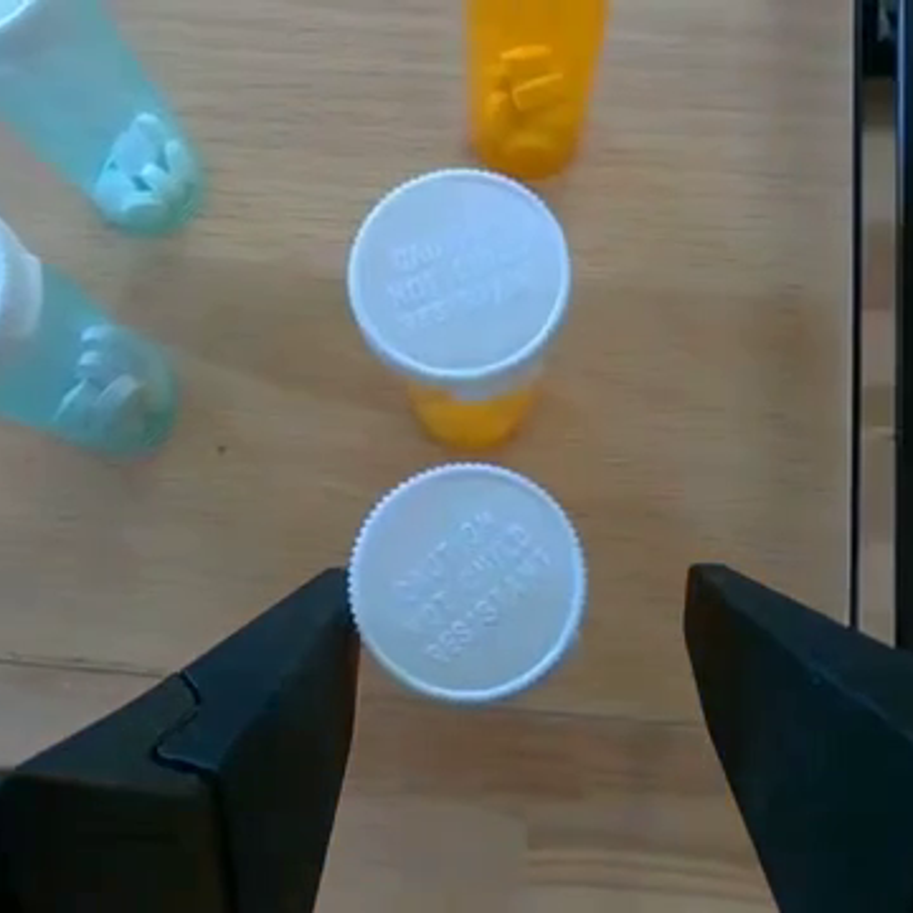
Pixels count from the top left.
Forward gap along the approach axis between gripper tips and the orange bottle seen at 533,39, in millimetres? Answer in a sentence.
Counting only the direction the gripper points, the orange bottle seen at 533,39 is ahead of the jaw tips by 48 millimetres.
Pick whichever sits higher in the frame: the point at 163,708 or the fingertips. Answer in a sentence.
The fingertips are higher in the frame.
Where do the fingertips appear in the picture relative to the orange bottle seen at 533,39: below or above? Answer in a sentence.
In the picture, the fingertips are below the orange bottle seen at 533,39.
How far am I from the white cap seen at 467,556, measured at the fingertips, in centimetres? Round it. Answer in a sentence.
Measured from the fingertips, the white cap seen at 467,556 is 2 centimetres away.
